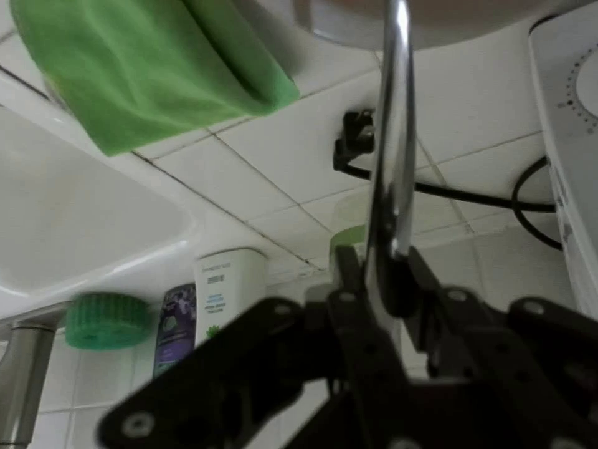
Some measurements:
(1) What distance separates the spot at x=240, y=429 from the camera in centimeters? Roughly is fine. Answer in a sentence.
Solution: Along the camera's viewing axis, the spot at x=240, y=429 is 10 cm out.
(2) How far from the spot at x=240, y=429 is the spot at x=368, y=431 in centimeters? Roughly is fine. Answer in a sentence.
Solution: A string stretched from the spot at x=368, y=431 to the spot at x=240, y=429 would measure 4 cm.
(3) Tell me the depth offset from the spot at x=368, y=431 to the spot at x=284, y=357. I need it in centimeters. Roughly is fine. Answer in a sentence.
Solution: In this image, the spot at x=284, y=357 is behind the spot at x=368, y=431 by roughly 4 cm.
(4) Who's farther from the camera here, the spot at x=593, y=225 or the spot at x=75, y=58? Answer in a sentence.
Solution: Between the spot at x=593, y=225 and the spot at x=75, y=58, the object deeper in the scene is the spot at x=75, y=58.
